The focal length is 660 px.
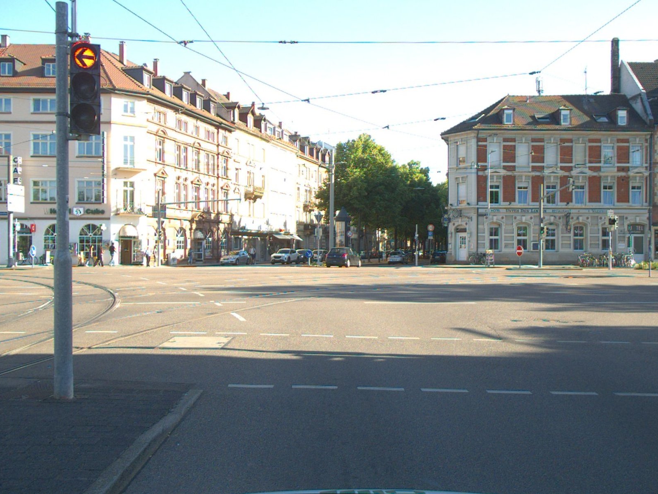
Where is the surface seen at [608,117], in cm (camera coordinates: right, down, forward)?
(2501, -1109, 5910)

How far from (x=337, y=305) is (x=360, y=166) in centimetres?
5294

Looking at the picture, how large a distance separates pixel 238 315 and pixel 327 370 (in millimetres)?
5693

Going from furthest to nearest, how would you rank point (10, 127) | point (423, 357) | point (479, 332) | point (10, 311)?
1. point (10, 127)
2. point (10, 311)
3. point (479, 332)
4. point (423, 357)

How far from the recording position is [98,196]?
189 feet

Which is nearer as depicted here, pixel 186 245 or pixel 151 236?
pixel 151 236

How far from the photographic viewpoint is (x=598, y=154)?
190 feet

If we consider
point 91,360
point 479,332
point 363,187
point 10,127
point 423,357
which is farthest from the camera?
point 363,187

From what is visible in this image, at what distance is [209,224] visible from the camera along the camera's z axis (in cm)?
7148

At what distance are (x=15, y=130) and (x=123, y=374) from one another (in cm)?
5669

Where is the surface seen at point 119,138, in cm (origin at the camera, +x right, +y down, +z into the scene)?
(-1808, -894, 5749)

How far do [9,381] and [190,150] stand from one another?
6226 centimetres

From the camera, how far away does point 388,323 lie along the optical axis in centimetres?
1252

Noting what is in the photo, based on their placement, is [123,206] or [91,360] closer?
[91,360]

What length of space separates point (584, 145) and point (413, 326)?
5122 cm

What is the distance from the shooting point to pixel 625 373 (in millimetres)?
8024

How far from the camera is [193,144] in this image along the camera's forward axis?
223 feet

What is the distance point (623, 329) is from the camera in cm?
1211

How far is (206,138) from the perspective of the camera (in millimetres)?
70890

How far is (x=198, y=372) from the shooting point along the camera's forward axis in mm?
7614

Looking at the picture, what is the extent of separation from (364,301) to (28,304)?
26.6 feet

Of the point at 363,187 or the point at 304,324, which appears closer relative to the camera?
the point at 304,324

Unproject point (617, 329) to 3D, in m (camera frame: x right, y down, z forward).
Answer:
(5.32, 1.45, 12.16)
